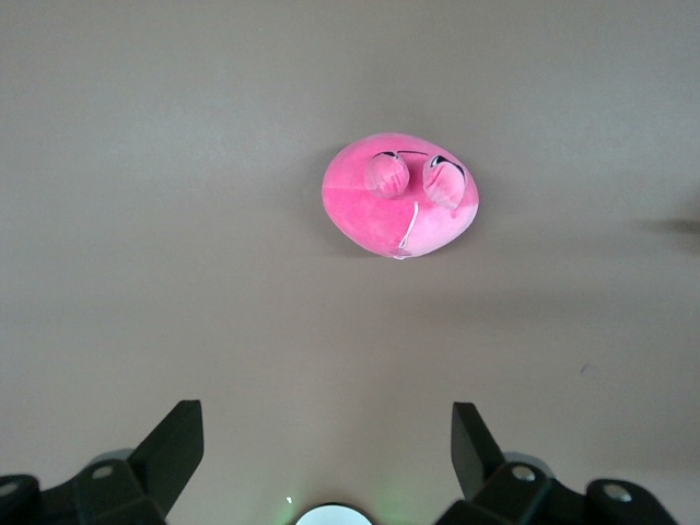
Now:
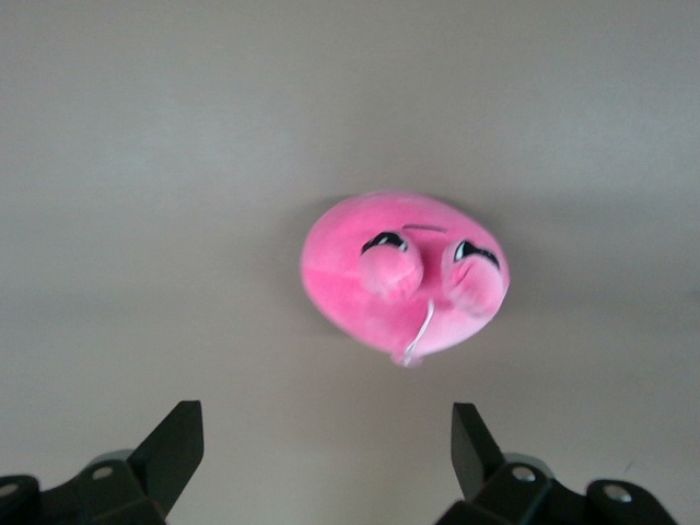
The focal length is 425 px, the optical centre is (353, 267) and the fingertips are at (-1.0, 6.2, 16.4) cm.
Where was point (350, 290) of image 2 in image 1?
[359, 199]
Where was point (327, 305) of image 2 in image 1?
[341, 216]
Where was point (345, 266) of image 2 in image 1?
[355, 181]
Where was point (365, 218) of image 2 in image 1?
[370, 147]
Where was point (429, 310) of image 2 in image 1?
[415, 209]
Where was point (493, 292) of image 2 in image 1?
[457, 186]
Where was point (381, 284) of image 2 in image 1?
[379, 179]
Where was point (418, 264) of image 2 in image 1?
[405, 168]
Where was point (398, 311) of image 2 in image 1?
[393, 212]
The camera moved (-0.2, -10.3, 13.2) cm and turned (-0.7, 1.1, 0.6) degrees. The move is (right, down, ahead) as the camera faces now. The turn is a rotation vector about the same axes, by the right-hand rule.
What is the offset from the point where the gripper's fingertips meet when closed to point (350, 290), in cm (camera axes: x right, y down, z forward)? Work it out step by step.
Match in image 1: (359, 199)
Lens distortion: small
With the camera's turn undone = (359, 199) rotated by (0.7, -1.1, -0.6) degrees = (350, 194)
Disparity in y = 194 - 290 = -96 px
Pixels from centre = 194 - 267 = -73 px
Depth = (focal length * move down - pixels from centre * move ahead) / disparity = (425 * (-10.3) - (-73) * 13.2) / (-96) = (-4377.5 - (-963.6)) / (-96) = -3413.9 / (-96) = 35.6 cm
Right of the camera = (x - centre x) * depth / focal length = (350 - 353) * 35.6 / 425 = -0.3 cm
Down from the camera = (y - centre y) * depth / focal length = (290 - 267) * 35.6 / 425 = 1.9 cm
From the fingertips = (right, down, depth) - fingertips = (-0.3, 1.9, 35.6) - (-1.0, 6.2, 16.4) = (0.7, -4.3, 19.2) cm
If I closed now, would that point be between the fingertips? no
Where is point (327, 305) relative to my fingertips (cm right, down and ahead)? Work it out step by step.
Match in image 1: (341, 216)
Lens distortion: small
With the camera's turn undone = (341, 216) rotated by (0.7, -1.1, -0.6) degrees = (332, 211)
Disparity in y = 211 - 305 = -94 px
Pixels from centre = 211 - 267 = -56 px
Depth = (focal length * move down - pixels from centre * move ahead) / disparity = (425 * (-10.3) - (-56) * 13.2) / (-94) = (-4377.5 - (-739.2)) / (-94) = -3638.3 / (-94) = 38.7 cm
Right of the camera = (x - centre x) * depth / focal length = (327 - 353) * 38.7 / 425 = -2.4 cm
Down from the camera = (y - centre y) * depth / focal length = (305 - 267) * 38.7 / 425 = 3.5 cm
From the fingertips = (right, down, depth) - fingertips = (-2.4, 3.5, 38.7) - (-1.0, 6.2, 16.4) = (-1.4, -2.7, 22.3) cm
If I closed now, would that point be between the fingertips? no
